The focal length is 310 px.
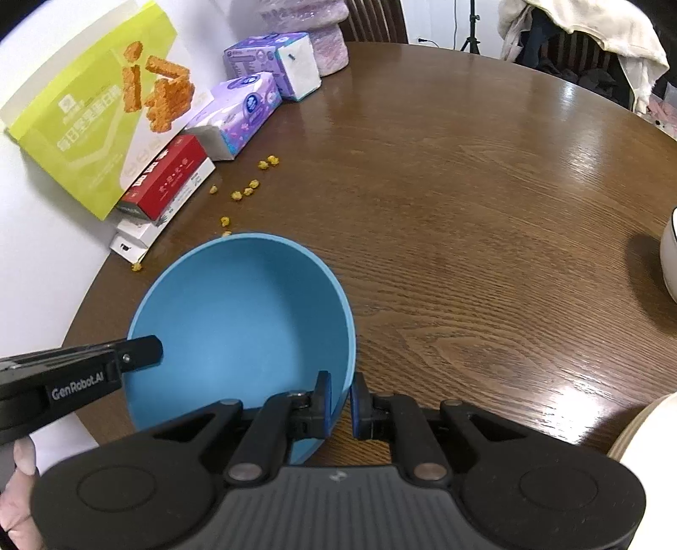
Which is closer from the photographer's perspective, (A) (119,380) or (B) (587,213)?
(A) (119,380)

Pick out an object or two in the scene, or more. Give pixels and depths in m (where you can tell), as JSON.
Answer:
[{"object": "blue bowl", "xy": [238, 326], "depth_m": 0.207}, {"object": "cream plate", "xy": [648, 428]}, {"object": "white bowl", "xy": [669, 259]}]

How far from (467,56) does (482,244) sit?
46.4cm

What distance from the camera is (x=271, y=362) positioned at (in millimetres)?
202

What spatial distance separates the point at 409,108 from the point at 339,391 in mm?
376

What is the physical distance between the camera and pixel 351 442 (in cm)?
20.3

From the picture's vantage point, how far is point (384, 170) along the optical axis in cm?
30.3

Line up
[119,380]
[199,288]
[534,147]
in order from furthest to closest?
[534,147], [199,288], [119,380]

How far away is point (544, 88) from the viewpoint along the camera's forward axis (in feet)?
1.150

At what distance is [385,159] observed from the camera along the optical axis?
0.310 meters

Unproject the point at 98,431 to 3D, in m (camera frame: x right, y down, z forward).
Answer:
(-0.253, 0.132, 0.238)

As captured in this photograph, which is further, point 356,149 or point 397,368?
point 356,149

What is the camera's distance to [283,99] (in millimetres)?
406

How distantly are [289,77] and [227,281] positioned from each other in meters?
0.346

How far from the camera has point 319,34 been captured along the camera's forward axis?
354mm

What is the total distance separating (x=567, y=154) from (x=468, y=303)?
0.265 m

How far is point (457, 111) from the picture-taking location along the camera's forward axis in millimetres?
335

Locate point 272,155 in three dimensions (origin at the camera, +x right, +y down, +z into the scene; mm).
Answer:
(-79, -176, 335)
